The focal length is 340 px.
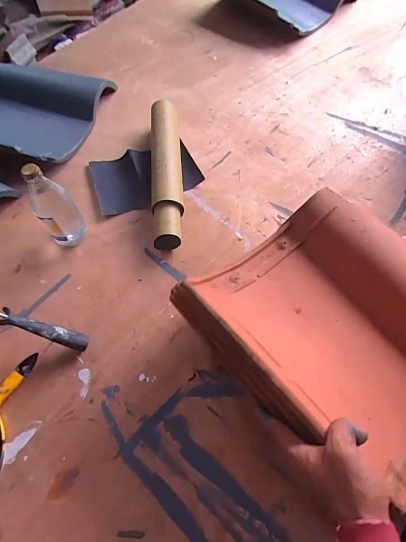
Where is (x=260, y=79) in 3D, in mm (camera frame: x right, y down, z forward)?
(144, -478, 846)

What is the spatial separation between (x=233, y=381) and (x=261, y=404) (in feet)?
0.357

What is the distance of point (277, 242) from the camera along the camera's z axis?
19.68 inches

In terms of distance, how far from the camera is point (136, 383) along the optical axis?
52.0 cm

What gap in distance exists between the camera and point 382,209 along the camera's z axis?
0.660m

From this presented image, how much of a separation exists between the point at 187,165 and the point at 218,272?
13.45 inches

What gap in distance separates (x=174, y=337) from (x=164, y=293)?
8.2 cm

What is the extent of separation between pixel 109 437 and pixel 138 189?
0.459 m

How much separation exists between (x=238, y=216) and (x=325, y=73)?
494 mm

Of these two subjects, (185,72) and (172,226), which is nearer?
(172,226)

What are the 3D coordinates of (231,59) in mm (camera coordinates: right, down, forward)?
(72, -536, 858)

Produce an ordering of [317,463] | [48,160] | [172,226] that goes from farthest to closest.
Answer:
[48,160], [172,226], [317,463]

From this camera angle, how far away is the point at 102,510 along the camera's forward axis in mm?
442

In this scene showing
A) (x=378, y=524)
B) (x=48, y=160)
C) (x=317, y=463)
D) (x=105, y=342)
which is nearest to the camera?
(x=378, y=524)

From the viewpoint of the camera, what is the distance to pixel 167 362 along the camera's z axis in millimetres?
535

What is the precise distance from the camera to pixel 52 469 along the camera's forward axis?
1.534 ft

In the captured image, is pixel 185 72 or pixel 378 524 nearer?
pixel 378 524

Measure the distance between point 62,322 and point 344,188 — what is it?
590mm

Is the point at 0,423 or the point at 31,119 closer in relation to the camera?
the point at 0,423

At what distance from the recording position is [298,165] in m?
0.718

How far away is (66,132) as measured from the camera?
2.467ft

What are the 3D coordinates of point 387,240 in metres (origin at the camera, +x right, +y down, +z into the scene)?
(0.252, -0.041, 0.462)

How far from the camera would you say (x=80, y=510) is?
1.456 feet
